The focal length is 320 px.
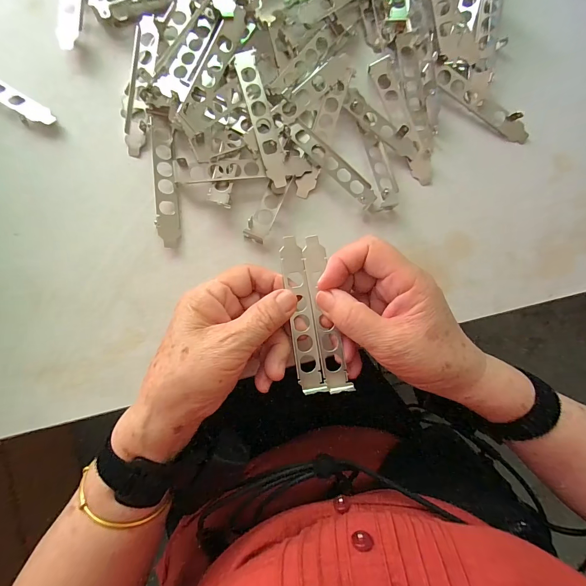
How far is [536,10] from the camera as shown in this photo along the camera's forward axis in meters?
0.314

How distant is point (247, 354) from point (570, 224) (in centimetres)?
32.7

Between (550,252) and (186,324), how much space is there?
336mm

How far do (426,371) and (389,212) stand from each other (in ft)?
0.497

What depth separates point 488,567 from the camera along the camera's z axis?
0.593 feet

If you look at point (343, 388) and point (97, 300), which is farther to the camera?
point (97, 300)

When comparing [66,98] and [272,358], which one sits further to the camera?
[66,98]

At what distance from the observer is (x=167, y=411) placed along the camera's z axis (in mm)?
205

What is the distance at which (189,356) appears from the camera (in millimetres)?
207

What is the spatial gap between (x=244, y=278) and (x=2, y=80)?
27.7 centimetres

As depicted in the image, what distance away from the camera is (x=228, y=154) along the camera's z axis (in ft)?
0.920

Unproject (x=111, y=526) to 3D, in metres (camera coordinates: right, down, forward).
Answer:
(-0.124, 0.159, 0.218)

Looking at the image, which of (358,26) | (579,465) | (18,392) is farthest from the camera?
(358,26)

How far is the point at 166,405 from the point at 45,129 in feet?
0.872

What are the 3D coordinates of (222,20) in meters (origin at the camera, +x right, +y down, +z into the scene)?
(-0.060, -0.231, 0.271)

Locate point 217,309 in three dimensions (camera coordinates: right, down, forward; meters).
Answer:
(-0.054, 0.012, 0.228)

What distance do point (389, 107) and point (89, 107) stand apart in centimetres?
27.4

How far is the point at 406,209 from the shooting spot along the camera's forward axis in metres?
0.300

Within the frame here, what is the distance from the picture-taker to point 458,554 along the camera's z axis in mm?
189

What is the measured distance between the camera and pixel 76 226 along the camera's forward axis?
28.1cm

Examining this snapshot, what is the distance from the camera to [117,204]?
0.285 metres

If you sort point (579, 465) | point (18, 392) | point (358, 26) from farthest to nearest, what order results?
1. point (358, 26)
2. point (18, 392)
3. point (579, 465)

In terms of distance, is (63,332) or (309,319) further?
(63,332)
